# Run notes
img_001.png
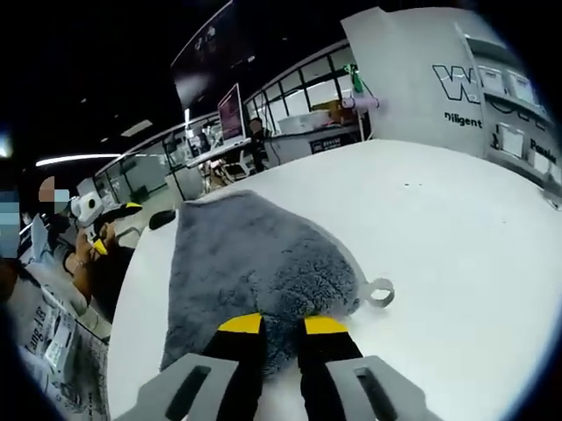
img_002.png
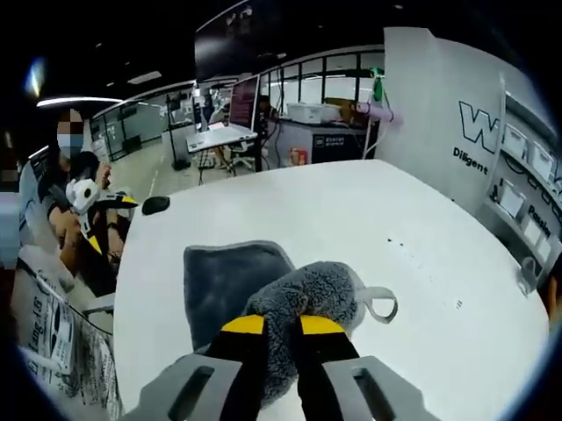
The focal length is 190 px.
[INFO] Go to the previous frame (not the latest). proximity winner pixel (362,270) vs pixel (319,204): pixel (362,270)
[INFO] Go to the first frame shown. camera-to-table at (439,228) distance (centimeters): 18.2
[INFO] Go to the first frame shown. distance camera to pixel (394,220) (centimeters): 22.6
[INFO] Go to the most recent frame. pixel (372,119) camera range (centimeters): 187.3
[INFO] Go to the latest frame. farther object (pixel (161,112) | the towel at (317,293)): pixel (161,112)
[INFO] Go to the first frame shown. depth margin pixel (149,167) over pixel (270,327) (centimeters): 480.3
